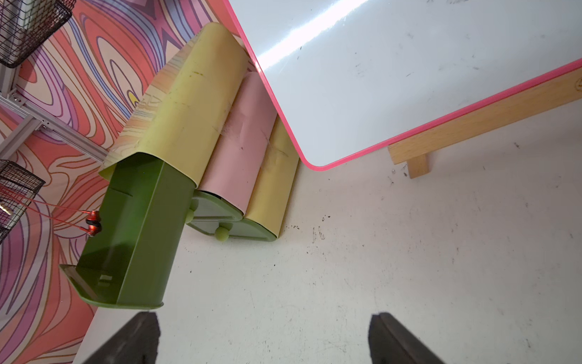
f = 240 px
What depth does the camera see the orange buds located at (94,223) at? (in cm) The orange buds located at (94,223) appear at a camera distance of 32.2 centimeters.
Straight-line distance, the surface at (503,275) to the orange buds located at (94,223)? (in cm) The actual distance between the surface at (503,275) and the orange buds located at (94,223) is close to 48.0 centimeters.
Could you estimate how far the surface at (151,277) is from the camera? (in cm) The camera is separated from the surface at (151,277) by 21.0 centimeters.
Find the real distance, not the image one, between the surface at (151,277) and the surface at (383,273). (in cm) A straight line from the surface at (151,277) to the surface at (383,273) would be 23.7 centimeters long.
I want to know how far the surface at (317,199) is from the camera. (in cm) Measured from the camera, the surface at (317,199) is 36.8 centimeters away.
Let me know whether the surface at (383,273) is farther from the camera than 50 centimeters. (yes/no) No.
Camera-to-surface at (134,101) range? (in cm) The surface at (134,101) appears at a camera distance of 58.1 centimeters.
